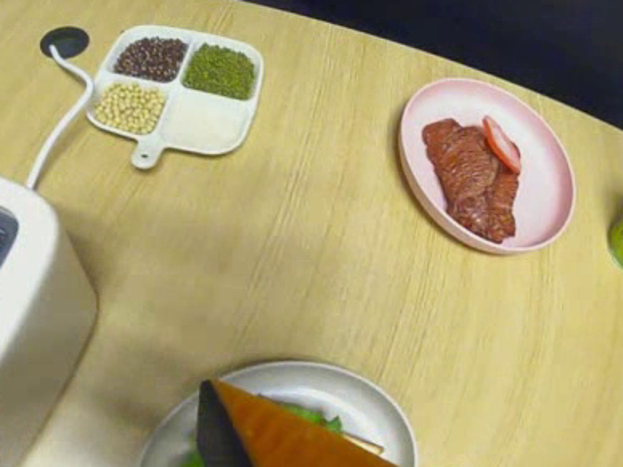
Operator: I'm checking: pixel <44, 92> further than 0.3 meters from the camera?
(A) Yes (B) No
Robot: (A)
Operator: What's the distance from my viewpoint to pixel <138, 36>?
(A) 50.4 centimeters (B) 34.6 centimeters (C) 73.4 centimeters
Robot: (A)
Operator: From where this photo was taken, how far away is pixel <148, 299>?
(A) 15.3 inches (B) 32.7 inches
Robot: (A)
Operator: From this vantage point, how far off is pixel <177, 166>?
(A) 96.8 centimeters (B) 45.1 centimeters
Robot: (B)
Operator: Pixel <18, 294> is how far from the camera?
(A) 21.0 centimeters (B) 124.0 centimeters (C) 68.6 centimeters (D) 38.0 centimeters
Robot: (A)
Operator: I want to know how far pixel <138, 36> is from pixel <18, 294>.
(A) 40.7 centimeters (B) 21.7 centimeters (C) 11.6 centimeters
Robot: (A)
